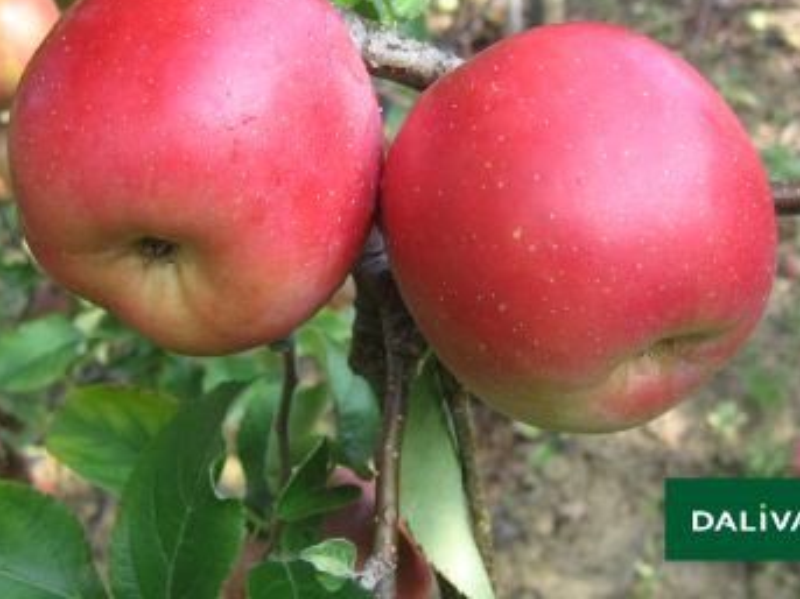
<question>please estimate depth for the shaded leaf at pixel column 108, row 432
Answer in centimeters. Use a full sentence.</question>
<answer>The shaded leaf at pixel column 108, row 432 has a depth from the camera of 25.8cm.</answer>
<question>How far apart, point to point, are the point at column 453, row 103 and the shaded leaf at pixel column 108, row 432, in centimeters? Use a full sentence.</question>
<answer>The vector from the point at column 453, row 103 to the shaded leaf at pixel column 108, row 432 has a length of 11.9cm.</answer>
<question>Distance of the point at column 427, row 264 from the lens, in centimeters? Use a full sentence.</question>
<answer>In this image, the depth of the point at column 427, row 264 is roughly 20.4cm.</answer>
